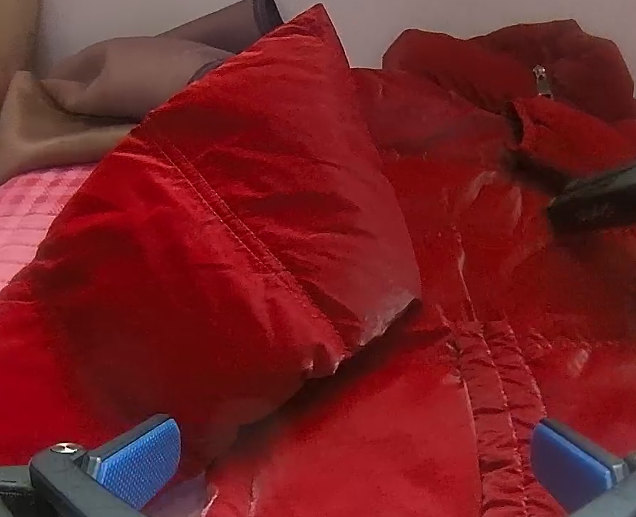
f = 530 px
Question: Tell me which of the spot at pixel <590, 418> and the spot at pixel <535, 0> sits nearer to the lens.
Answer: The spot at pixel <590, 418>

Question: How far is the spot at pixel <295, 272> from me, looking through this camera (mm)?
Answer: 219 millimetres

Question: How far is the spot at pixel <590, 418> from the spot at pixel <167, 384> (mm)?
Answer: 175 millimetres

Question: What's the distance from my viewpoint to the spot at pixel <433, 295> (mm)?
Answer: 267 millimetres

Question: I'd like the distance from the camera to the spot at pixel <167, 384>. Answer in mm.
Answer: 210 millimetres

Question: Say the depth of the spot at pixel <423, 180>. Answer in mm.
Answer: 361 millimetres

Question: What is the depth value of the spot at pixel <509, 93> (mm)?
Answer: 441 millimetres

